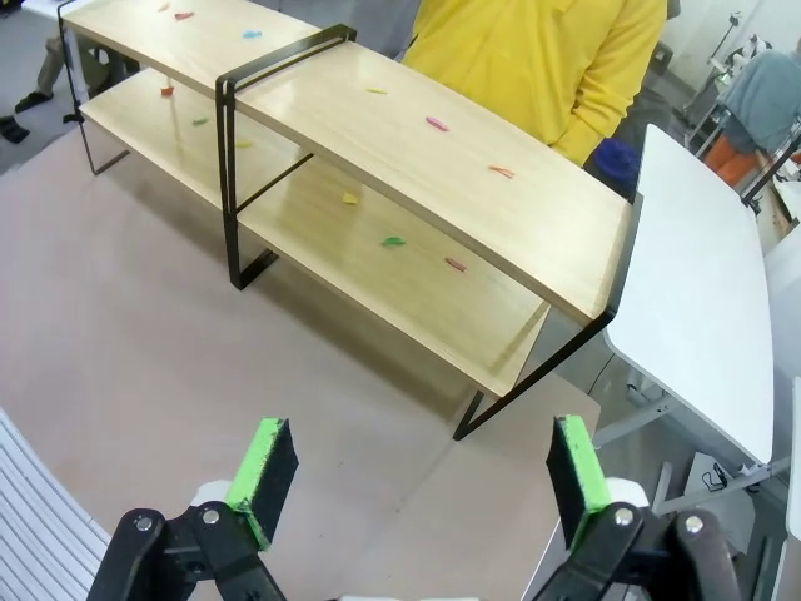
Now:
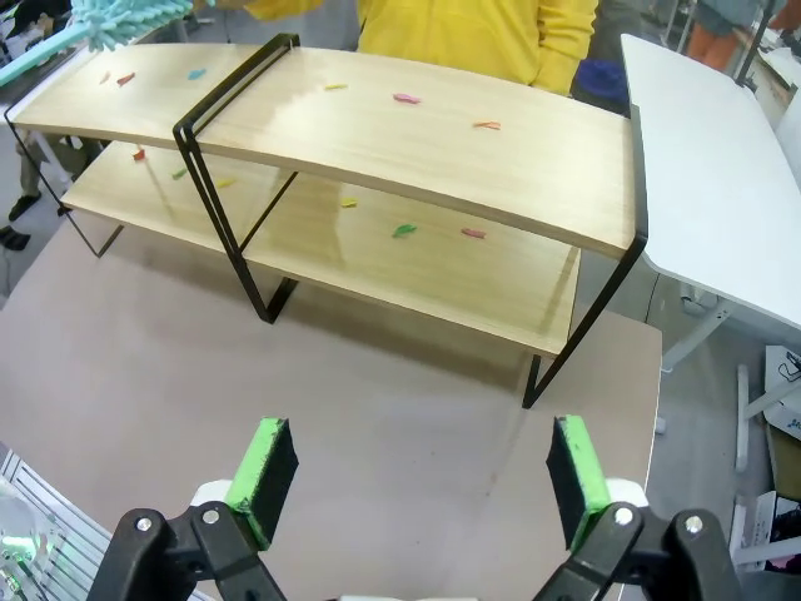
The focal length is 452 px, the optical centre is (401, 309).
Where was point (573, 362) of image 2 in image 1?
[511, 410]
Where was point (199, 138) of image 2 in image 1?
[238, 96]
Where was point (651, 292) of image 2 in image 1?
[600, 370]
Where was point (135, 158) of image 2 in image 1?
[163, 92]
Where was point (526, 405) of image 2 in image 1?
[456, 437]
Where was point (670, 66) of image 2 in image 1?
[684, 167]
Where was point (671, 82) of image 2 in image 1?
[680, 181]
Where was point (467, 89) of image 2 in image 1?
[494, 132]
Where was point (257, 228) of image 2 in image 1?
[257, 196]
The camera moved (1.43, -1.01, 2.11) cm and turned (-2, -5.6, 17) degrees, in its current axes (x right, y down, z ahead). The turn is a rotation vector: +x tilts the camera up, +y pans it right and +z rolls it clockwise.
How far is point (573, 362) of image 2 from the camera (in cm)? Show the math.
Same point in image 1: (511, 410)
Lens distortion: too large to triangulate
Estimated depth ≈ 64.3 cm
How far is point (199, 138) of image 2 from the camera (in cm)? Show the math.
Same point in image 1: (238, 96)
Lens distortion: too large to triangulate
Estimated depth ≈ 38.1 cm
